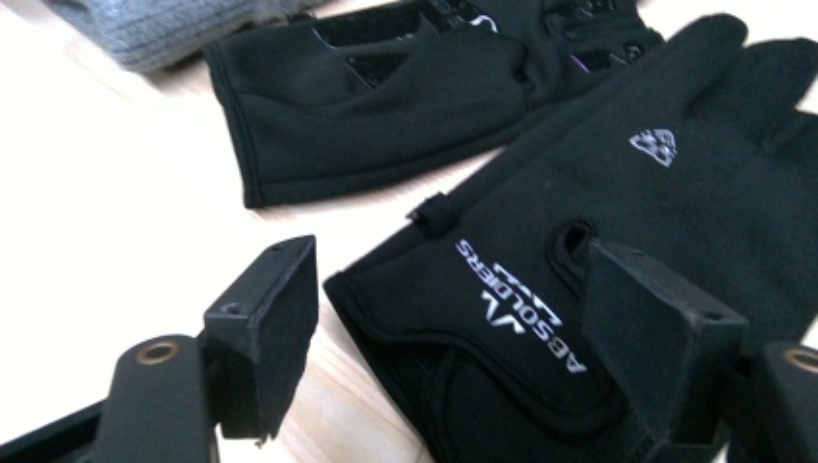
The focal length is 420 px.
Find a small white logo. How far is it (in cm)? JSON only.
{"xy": [654, 141], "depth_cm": 14.3}
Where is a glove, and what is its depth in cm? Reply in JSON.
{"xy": [330, 85], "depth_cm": 16.2}
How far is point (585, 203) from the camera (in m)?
0.134
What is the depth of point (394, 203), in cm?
15.0
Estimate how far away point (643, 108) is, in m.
0.150
